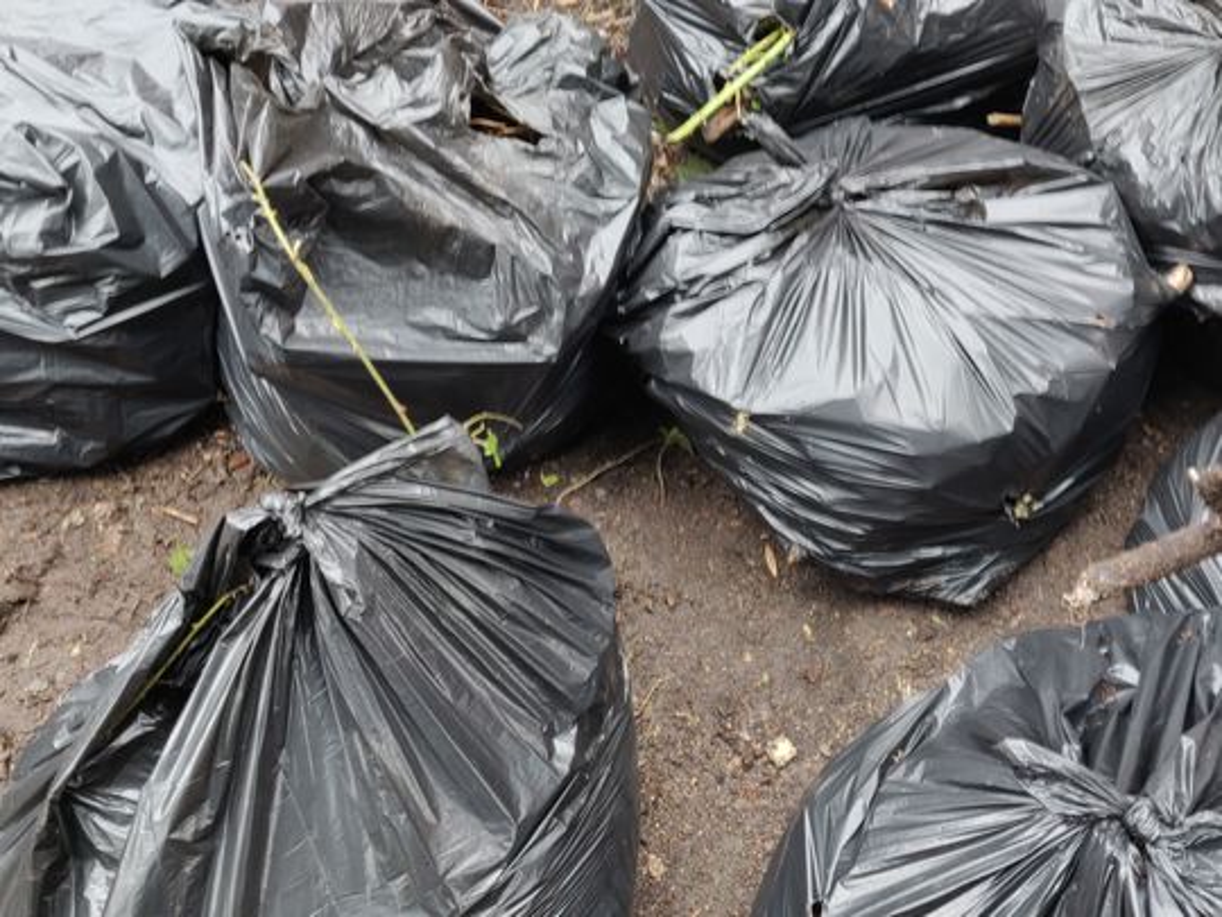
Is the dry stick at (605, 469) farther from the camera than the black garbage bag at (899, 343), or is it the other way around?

The dry stick is further.

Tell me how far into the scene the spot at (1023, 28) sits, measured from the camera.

About 1.73 m.

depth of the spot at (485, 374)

Approximately 1.59 m.

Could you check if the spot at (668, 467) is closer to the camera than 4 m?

yes

